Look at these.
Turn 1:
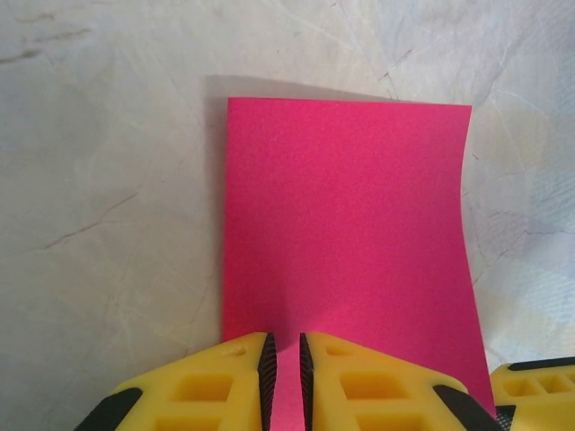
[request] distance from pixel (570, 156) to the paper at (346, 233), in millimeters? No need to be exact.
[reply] The 3D distance between pixel (570, 156) and the paper at (346, 233) comes to 167 mm.
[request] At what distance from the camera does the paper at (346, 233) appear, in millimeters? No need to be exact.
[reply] The z-distance from the camera to the paper at (346, 233) is 99 mm.
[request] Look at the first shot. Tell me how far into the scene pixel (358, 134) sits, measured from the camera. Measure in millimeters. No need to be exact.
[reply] Pixel (358, 134) lies at roughly 91 mm from the camera.
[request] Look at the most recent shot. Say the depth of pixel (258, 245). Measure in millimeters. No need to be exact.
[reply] Pixel (258, 245) lies at roughly 83 mm from the camera.
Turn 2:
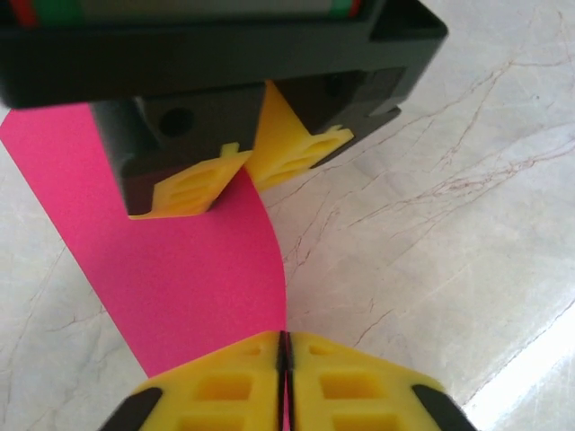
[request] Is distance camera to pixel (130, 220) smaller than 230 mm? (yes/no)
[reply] Yes
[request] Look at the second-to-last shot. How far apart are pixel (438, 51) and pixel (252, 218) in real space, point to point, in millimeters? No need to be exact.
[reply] The vector from pixel (438, 51) to pixel (252, 218) has a length of 75 mm.
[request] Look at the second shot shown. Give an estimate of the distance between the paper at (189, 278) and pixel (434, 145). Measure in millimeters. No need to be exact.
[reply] The distance of the paper at (189, 278) from pixel (434, 145) is about 105 mm.
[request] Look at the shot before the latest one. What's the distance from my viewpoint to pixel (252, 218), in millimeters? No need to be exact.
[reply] The depth of pixel (252, 218) is 80 mm.
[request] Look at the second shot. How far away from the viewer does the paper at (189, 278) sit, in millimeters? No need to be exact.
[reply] Looking through the camera, the paper at (189, 278) is about 136 mm away.
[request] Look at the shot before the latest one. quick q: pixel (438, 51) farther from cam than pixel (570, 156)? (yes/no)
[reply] No
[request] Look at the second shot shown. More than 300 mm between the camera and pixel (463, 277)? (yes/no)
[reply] No
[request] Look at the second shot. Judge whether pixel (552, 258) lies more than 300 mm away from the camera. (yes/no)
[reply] No
